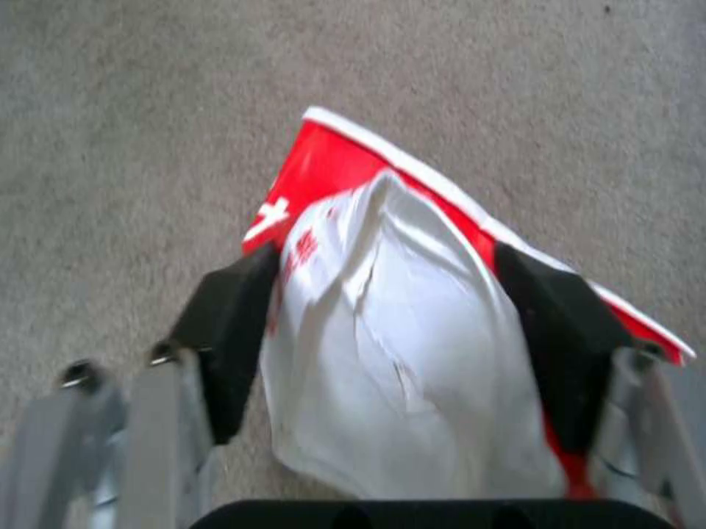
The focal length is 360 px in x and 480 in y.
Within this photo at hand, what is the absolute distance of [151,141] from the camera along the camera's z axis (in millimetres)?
171

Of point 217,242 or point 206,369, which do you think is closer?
point 206,369

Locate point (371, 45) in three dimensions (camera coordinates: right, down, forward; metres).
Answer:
(0.009, -0.090, 0.197)

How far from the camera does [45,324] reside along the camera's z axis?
0.145 metres

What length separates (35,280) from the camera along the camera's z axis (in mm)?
149

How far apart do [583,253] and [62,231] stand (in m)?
0.239

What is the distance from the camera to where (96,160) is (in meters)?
0.166

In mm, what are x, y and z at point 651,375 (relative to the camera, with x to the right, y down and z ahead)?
(65, 19, 78)

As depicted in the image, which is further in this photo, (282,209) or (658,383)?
(282,209)

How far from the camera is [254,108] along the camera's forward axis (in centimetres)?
18.0

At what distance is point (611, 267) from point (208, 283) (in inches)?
7.10

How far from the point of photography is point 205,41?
18.9 centimetres

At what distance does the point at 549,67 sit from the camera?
202mm

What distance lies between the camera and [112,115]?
0.566ft

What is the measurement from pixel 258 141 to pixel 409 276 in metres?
0.094

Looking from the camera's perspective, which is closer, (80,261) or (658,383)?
(658,383)

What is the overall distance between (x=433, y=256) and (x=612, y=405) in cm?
6.3
